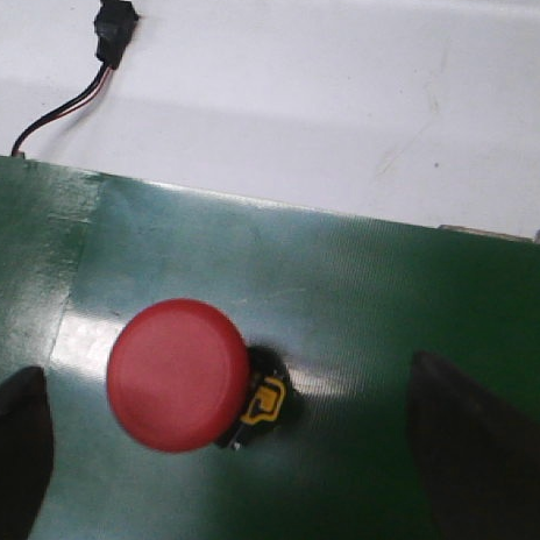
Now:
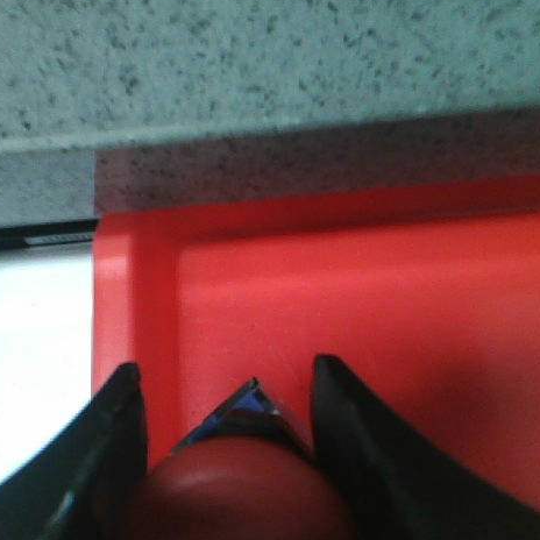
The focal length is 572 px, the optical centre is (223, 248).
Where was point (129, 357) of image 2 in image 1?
out of view
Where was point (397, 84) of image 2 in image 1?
out of view
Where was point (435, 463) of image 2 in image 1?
on the gripper
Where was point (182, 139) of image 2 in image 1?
out of view
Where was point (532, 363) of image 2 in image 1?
out of view
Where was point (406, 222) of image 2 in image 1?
out of view
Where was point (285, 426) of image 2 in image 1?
on the gripper
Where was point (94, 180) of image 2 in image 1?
out of view
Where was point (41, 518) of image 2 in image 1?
on the gripper
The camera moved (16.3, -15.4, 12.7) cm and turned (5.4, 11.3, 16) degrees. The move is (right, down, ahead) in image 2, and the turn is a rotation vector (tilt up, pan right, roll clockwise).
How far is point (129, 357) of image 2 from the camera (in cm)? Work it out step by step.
Match in image 1: out of view, so can't triangulate
Depth ~ 17.7 cm
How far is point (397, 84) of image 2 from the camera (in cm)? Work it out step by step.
Match in image 1: out of view, so can't triangulate
Depth ~ 12.8 cm
